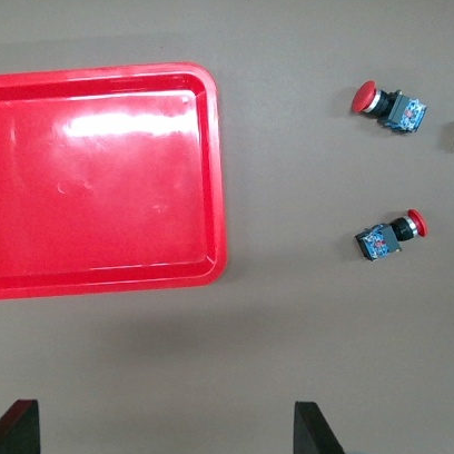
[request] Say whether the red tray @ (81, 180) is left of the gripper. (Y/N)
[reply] Y
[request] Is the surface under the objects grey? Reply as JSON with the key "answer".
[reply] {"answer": "yes"}
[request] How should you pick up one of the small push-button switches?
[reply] Grip it gently by the sides of its body and avoid pressing the button.
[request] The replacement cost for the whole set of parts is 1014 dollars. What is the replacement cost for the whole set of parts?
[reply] The replacement cost is 1014 dollars.
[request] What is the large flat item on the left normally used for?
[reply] Holding or carrying things
